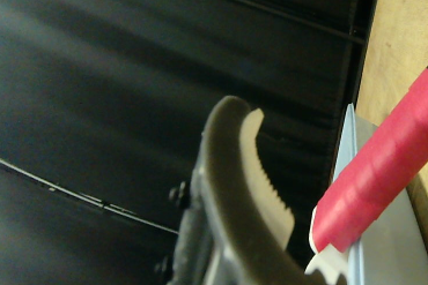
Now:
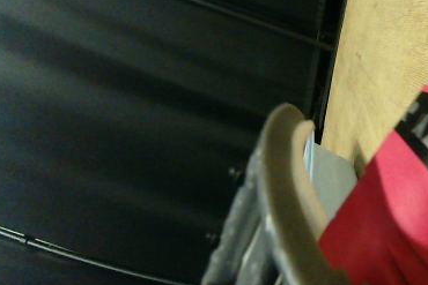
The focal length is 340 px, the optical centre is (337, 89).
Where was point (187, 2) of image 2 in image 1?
[238, 2]
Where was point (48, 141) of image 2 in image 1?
[121, 122]
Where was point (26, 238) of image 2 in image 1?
[102, 203]
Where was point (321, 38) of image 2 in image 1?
[353, 33]
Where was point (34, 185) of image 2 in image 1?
[110, 159]
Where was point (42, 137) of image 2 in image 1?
[117, 119]
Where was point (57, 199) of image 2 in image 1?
[129, 171]
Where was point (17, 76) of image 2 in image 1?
[97, 67]
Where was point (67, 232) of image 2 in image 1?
[137, 200]
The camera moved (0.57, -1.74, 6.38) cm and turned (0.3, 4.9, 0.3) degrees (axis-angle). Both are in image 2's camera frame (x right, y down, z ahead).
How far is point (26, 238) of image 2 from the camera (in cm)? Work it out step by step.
Match in image 1: (102, 203)
Lens distortion: too large to triangulate
Depth by eye ≈ 54.6 cm
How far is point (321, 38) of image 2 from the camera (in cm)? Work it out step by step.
Match in image 1: (353, 33)
Lens distortion: small
With the camera's turn undone = (353, 33) rotated by (-0.3, -4.9, -0.3) degrees = (324, 35)
Disparity in x = 324 - 321 = 3 px, too small to triangulate
Depth by eye ≈ 63.4 cm
